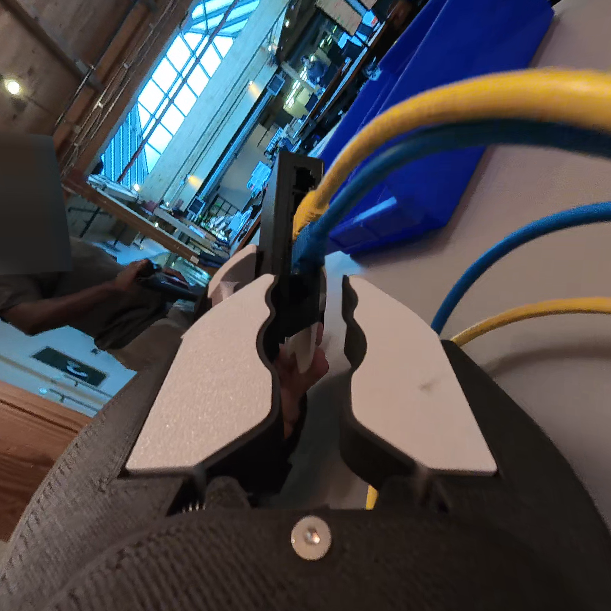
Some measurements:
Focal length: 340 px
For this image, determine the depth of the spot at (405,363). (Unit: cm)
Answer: 8.6 cm
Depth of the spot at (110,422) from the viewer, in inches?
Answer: 2.8 in
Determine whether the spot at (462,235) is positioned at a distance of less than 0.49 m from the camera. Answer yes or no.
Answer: yes
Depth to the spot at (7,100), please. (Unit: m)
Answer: 3.627 m
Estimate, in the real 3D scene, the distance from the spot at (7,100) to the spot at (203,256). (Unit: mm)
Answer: 2716 mm
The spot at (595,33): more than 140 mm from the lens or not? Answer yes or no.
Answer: yes
